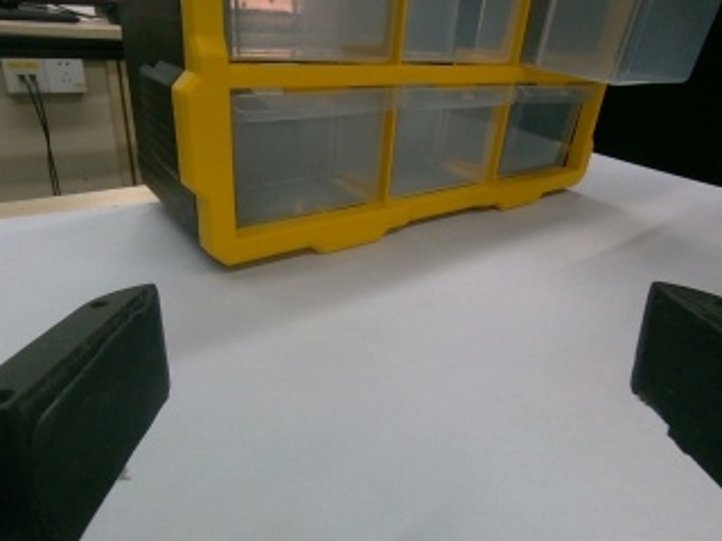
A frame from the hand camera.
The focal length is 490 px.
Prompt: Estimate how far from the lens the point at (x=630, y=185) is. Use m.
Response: The point at (x=630, y=185) sits about 0.544 metres away.

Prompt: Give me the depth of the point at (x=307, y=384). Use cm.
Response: Roughly 21.9 centimetres from the viewpoint.

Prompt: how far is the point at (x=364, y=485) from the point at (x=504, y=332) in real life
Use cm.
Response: Estimated: 13.0 centimetres.

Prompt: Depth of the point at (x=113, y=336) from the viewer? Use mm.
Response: Its depth is about 76 millimetres.

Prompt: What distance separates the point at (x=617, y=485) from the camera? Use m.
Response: Maybe 0.184 metres.

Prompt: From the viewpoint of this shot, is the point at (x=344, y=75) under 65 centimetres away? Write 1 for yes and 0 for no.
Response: 1

